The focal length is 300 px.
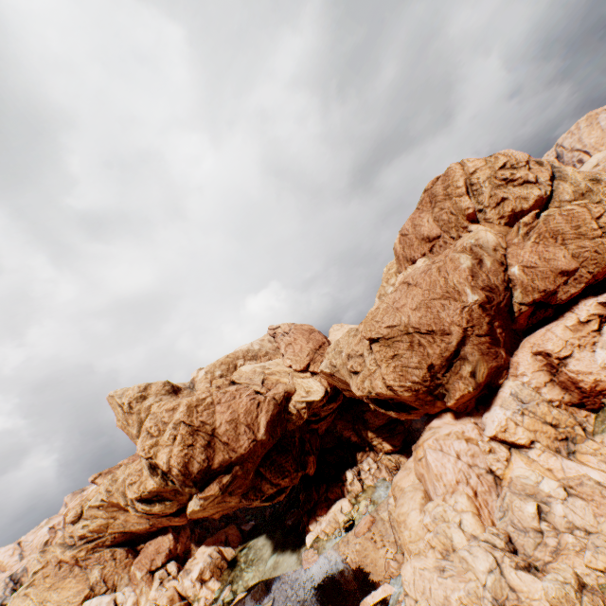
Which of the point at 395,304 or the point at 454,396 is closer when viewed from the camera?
the point at 454,396

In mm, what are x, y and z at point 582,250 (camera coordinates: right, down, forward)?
(29810, -5599, 32281)

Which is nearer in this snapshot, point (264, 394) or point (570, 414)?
point (570, 414)

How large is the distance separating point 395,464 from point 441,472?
4022 centimetres

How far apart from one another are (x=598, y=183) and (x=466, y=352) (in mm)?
24800

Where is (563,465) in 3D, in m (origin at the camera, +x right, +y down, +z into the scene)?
(23.94, 14.91, 27.81)

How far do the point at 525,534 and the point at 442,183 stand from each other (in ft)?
137

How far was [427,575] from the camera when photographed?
22938 mm

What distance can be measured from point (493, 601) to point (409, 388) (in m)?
17.2

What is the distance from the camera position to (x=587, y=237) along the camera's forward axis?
32.3m

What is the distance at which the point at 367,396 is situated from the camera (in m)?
38.8

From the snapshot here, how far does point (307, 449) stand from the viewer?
5869 cm

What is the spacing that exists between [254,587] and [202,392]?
125 ft

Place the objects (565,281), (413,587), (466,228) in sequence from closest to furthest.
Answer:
(413,587) < (565,281) < (466,228)

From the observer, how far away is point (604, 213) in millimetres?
32875

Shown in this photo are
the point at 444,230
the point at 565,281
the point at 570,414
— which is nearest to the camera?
the point at 570,414

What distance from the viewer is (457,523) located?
25.8 m

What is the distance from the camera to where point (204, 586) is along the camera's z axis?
60.9m

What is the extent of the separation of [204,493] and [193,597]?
32.0m

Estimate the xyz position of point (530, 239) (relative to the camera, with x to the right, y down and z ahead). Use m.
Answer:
(26.66, -7.48, 35.47)

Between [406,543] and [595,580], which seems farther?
[406,543]

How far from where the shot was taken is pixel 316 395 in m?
58.5

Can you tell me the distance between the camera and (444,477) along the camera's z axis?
92.8ft
